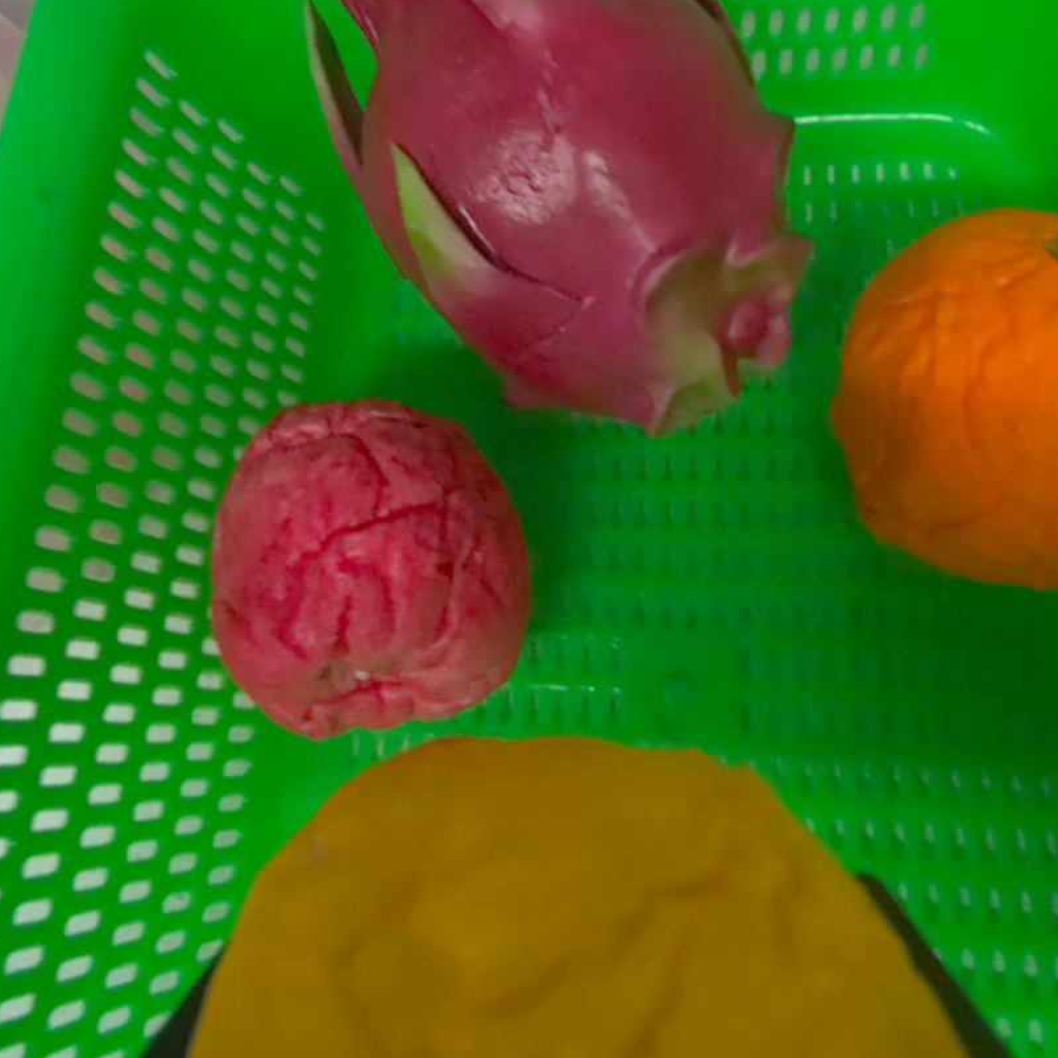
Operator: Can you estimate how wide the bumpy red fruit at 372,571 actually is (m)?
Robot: 0.064 meters
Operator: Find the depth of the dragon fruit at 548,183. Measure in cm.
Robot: 17.1 centimeters
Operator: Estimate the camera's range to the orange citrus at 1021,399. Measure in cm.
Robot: 16.3 centimeters
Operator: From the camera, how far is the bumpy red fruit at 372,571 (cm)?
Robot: 17.3 centimeters
